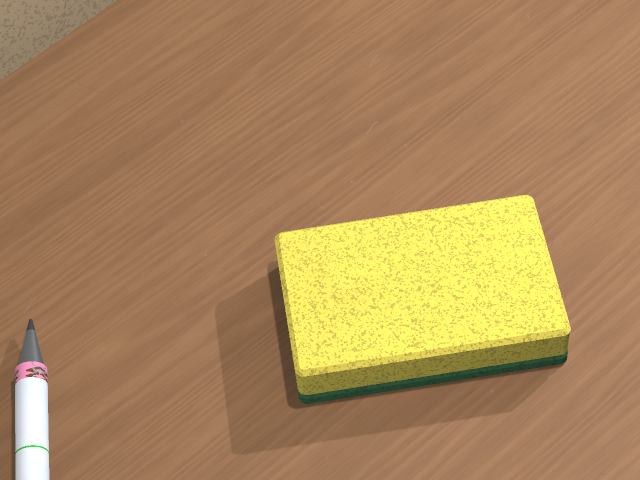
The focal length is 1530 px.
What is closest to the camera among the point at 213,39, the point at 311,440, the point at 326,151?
the point at 311,440

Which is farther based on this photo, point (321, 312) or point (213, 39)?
point (213, 39)

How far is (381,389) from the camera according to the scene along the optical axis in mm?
609

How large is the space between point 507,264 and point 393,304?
49 millimetres

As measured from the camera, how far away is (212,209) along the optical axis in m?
0.67

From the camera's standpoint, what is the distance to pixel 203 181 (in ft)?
2.24

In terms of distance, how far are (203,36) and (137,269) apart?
0.452 feet

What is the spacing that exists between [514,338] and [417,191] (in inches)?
4.01

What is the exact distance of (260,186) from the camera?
678mm

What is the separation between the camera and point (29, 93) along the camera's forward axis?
0.72 m

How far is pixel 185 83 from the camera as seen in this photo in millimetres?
718

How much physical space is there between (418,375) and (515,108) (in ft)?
0.51

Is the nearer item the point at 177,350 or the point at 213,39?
the point at 177,350

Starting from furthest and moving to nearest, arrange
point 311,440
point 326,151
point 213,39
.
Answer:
point 213,39
point 326,151
point 311,440

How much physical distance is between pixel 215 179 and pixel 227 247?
3.8 cm

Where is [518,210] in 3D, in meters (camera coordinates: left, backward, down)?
(-0.082, -0.631, -0.012)

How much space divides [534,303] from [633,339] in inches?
1.87

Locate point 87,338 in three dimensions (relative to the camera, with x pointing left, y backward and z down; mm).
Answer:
(97, -636, 41)

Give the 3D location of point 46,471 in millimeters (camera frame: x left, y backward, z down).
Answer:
(106, -590, 89)

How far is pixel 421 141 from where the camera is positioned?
2.256ft

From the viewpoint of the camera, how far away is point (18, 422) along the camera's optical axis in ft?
1.97

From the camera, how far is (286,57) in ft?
2.37

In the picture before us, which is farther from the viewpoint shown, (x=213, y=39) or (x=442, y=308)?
(x=213, y=39)
